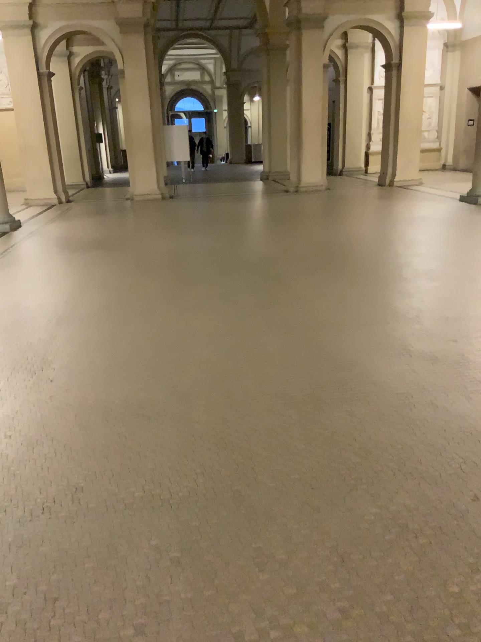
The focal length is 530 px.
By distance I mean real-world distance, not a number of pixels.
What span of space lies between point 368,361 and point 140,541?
2077 mm

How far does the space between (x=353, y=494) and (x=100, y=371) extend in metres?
2.01

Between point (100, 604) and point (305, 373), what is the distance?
6.55ft

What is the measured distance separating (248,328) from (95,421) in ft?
5.45

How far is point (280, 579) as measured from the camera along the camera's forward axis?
1883 mm

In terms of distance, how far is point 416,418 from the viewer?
288 cm

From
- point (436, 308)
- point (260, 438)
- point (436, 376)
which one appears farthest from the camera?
point (436, 308)

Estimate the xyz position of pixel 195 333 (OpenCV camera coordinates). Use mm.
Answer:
(-352, 156, 4250)

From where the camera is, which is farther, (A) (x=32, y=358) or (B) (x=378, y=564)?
(A) (x=32, y=358)

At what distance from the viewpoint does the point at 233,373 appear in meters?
3.53

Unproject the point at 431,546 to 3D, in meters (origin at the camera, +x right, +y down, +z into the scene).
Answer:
(0.72, 0.88, 2.01)

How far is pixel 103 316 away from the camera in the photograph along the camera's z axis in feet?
15.5

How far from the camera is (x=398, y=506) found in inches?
87.6

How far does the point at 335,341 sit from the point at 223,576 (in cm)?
235

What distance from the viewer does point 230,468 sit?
2.52m

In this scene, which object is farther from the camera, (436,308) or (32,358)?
(436,308)

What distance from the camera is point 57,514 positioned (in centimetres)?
225

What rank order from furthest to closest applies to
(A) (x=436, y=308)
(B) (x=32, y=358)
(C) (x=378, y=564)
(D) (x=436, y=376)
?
(A) (x=436, y=308)
(B) (x=32, y=358)
(D) (x=436, y=376)
(C) (x=378, y=564)

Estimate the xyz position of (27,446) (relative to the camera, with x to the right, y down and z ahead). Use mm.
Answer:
(-1105, 690, 2773)

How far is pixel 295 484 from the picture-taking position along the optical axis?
239cm

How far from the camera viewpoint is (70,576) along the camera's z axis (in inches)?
76.1

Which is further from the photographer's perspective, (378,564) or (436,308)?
(436,308)

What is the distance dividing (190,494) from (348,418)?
1.01 m
